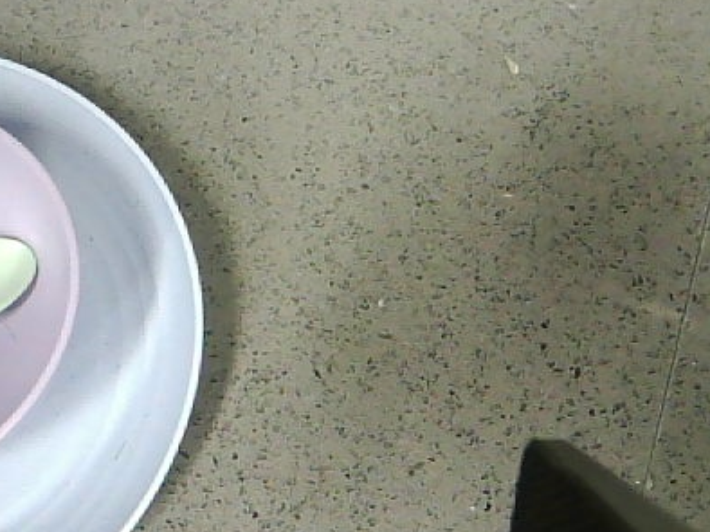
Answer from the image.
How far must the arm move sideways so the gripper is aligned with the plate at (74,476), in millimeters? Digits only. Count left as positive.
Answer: +60
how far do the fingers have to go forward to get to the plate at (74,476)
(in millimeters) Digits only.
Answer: 165
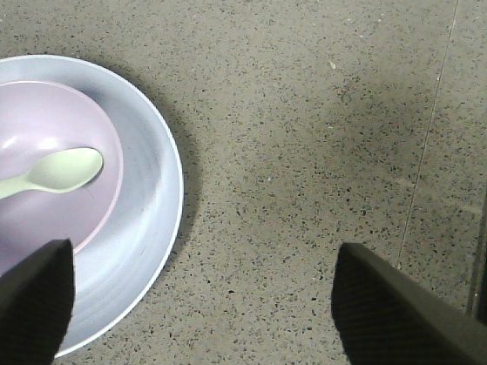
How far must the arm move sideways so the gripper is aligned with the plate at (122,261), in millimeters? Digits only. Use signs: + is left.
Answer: +60
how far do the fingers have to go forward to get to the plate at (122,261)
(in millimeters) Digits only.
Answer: 165
